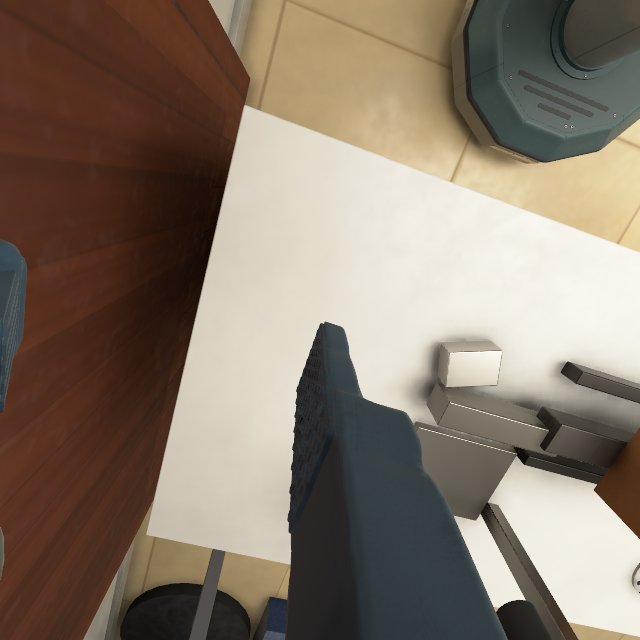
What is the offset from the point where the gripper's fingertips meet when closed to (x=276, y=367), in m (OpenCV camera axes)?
(-0.046, 0.042, 0.281)

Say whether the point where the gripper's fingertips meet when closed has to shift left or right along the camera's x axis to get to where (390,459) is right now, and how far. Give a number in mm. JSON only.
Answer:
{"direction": "right", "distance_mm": 19}

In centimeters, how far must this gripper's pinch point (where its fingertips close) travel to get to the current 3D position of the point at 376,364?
29.5

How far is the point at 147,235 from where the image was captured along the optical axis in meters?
0.613

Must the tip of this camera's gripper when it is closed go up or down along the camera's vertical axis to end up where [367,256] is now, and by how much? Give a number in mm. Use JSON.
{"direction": "up", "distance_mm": 81}

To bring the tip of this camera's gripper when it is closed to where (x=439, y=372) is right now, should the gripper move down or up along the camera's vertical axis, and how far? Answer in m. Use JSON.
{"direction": "down", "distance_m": 0.048}

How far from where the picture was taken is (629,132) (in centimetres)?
106.3

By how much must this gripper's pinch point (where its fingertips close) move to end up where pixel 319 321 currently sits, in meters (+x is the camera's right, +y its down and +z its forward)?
(0.005, -0.012, 0.263)

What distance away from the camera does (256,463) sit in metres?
0.472

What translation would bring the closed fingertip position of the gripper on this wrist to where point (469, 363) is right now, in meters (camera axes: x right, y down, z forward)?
(0.170, 0.034, 0.255)

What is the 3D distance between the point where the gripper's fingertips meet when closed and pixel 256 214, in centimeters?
26.0

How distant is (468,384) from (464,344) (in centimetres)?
4.5

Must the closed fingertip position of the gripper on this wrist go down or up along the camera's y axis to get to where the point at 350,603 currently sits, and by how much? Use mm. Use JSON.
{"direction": "down", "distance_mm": 22}

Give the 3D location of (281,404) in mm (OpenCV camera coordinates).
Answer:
(-47, 103, 443)

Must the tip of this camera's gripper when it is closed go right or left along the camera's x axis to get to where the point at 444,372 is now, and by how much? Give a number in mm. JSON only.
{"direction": "right", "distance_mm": 146}

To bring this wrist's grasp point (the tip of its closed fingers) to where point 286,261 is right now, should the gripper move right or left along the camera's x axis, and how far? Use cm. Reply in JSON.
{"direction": "left", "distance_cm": 3.0}

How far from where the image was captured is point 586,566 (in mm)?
555

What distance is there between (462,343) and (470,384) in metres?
0.047

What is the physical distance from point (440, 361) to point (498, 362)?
0.061 metres

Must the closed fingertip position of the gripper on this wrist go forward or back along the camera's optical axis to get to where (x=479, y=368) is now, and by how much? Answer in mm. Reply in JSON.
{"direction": "forward", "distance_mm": 257}
